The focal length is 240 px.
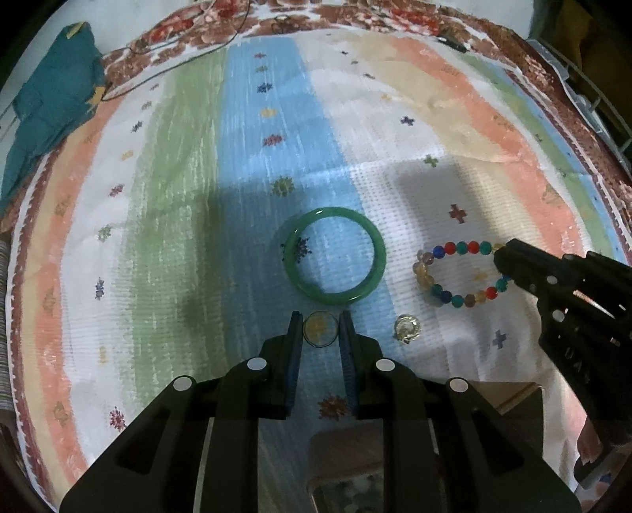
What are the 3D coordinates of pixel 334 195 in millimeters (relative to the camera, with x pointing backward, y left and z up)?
(-189, -12, 52)

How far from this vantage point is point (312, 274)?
170 millimetres

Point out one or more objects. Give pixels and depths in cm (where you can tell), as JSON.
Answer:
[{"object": "multicoloured bead bracelet", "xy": [459, 272]}, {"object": "striped cloth", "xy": [190, 205], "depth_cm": 18.6}, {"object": "brown box", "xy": [355, 454], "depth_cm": 12.7}, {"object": "thin clear ring", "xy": [320, 344]}, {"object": "green bangle", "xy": [335, 255]}, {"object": "teal cloth", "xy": [47, 118]}]

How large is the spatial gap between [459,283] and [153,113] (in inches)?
16.35

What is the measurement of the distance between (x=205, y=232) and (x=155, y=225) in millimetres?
54

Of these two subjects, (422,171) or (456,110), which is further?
(456,110)

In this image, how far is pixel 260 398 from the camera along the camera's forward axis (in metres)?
0.064

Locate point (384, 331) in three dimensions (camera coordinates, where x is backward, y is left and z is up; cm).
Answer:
(-15.7, -4.4, -4.9)

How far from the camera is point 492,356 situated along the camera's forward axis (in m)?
0.147

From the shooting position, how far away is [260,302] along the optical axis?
16.3 centimetres

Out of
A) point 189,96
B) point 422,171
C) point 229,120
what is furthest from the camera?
point 189,96

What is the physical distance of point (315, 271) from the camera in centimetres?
17.1

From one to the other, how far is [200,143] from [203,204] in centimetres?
8.4

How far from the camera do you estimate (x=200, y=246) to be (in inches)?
6.87

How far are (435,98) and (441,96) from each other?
15 millimetres

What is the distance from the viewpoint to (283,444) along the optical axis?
0.127m

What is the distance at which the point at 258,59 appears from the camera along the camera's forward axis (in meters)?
0.277

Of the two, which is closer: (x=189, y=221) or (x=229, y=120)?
(x=189, y=221)
